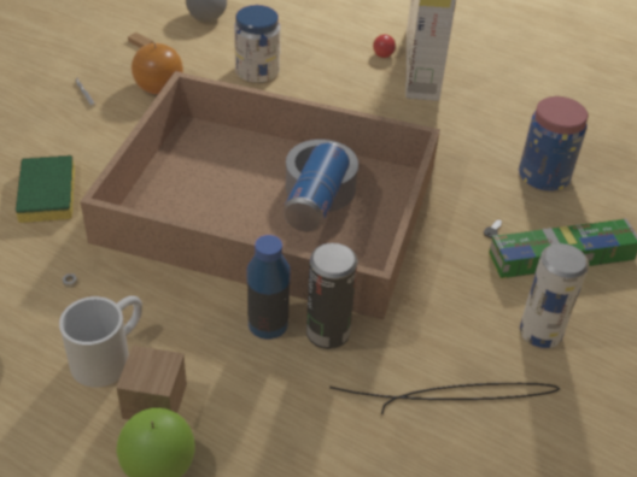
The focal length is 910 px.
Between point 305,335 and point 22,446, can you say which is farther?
point 305,335

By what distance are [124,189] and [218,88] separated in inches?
8.35

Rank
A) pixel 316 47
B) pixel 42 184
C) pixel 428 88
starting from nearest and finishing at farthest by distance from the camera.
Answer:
pixel 42 184, pixel 428 88, pixel 316 47

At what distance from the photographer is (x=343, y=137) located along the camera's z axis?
4.357 ft

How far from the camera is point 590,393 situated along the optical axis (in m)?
1.062

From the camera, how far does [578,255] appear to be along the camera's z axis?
1031mm

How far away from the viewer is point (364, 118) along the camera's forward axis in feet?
4.240

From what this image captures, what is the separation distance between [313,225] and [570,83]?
0.610 meters

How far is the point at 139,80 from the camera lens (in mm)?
1394

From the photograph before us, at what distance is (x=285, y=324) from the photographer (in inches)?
43.12

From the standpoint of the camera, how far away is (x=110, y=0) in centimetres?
162.0

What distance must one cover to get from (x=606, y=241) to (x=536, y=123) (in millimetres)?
189

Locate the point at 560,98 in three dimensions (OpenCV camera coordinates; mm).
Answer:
(336, -195, 1267)

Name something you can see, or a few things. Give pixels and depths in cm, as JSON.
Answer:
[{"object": "can", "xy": [331, 295], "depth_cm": 101.7}, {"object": "ball", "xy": [205, 0], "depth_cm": 153.0}, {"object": "jar", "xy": [553, 143], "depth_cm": 124.3}]

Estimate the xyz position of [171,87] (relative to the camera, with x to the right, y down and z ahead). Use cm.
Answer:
(-21.3, -22.0, 132.4)

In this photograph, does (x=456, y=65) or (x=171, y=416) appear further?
(x=456, y=65)

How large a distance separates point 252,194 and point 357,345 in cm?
29.3

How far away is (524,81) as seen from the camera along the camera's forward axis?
4.917ft
